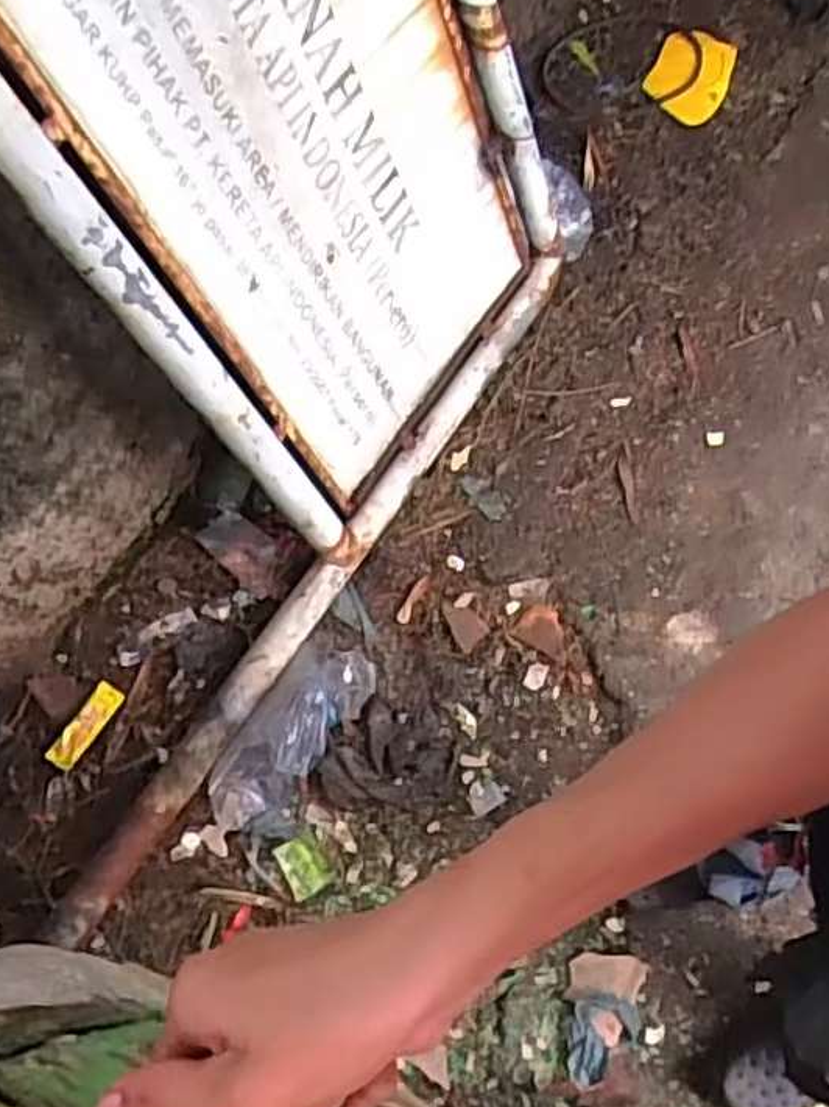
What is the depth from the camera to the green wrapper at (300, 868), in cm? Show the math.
Opposite edges: (288, 840), (315, 899)
True size across the line of sight ≈ 9.1 cm
Size in the image = √((315 − 288)² + (899 − 840)²) = 65 px
Focal length ≈ 960 px
Depth = focal length × true size / size in the image = 960 × 9.1 / 65 = 134.4 cm
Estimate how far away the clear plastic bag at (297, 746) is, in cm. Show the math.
Opposite edges: (342, 650), (230, 833)
True size across the line of sight ≈ 30.5 cm
Size in the image = √((342 − 230)² + (833 − 650)²) = 215 px
Depth = focal length × true size / size in the image = 960 × 30.5 / 215 = 136.2 cm
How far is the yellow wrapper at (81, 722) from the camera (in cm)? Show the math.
Opposite edges: (115, 687), (54, 767)
True size across the line of sight ≈ 14.0 cm
Size in the image = √((115 − 54)² + (767 − 687)²) = 101 px
Depth = focal length × true size / size in the image = 960 × 14.0 / 101 = 133.1 cm
